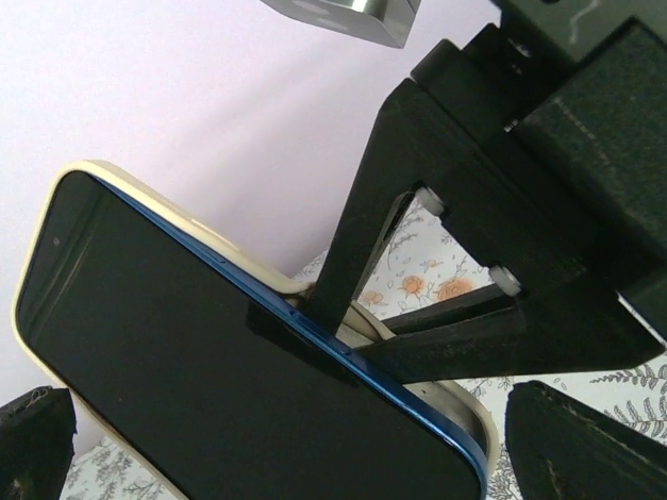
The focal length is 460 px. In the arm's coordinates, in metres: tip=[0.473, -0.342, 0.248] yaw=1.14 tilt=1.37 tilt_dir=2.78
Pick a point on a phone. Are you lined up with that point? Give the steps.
Phone: at (249, 406)
Going straight down, the gripper lands at: (337, 482)
Error right in the picture ≈ -0.019 m
Error up in the picture ≈ 0.018 m
Picture right, in the arm's axes = (cos(yaw), sin(yaw)) = (cos(1.14), sin(1.14)) = (0.418, 0.909)
Picture up, in the arm's axes = (-sin(yaw), cos(yaw)) = (-0.909, 0.418)
Move = error right × picture right + error up × picture up = -0.019 × (0.418, 0.909) + 0.018 × (-0.909, 0.418) = (-0.024, -0.010) m
New position = tip + move = (0.473, -0.342) + (-0.024, -0.010) = (0.449, -0.352) m
Length of the move = √((-0.024)² + (-0.010)²) = 0.026 m
Lined up (within 0.02 m)? 0.026 ≥ 0.02, so no
